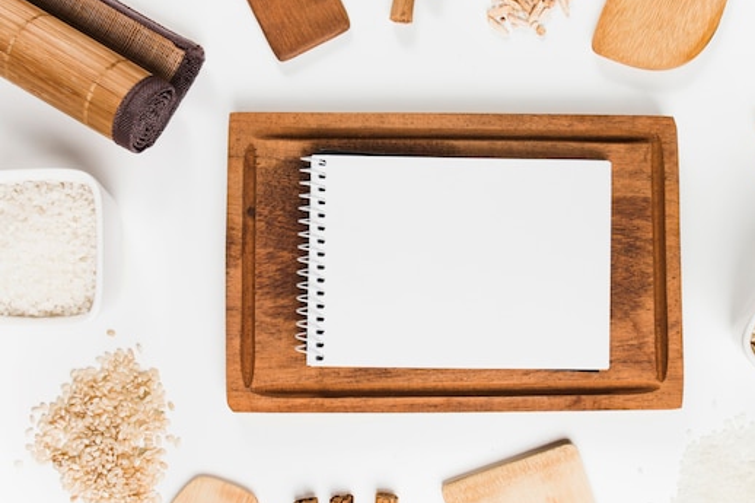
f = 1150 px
What's the depth of the wooden tray seen at (x=449, y=388) in this frame? Report lengths in centimeters. Just the number.
Answer:
77.8
Find the distance between pixel (x=576, y=471) and the camera. Report lengths in centimeters. Just the number.
Answer:
79.6
If I'm looking through this camera, how far away is the spiral notebook seen at (x=454, y=263)? Report lengths in centimeters. Just the number.
Answer:
76.6
I need the actual distance from pixel (x=115, y=290) to the wooden tray seen at (x=449, y=388), not the on-screen one. Report lengths in centimeters. Just the number.
Answer:
23.9
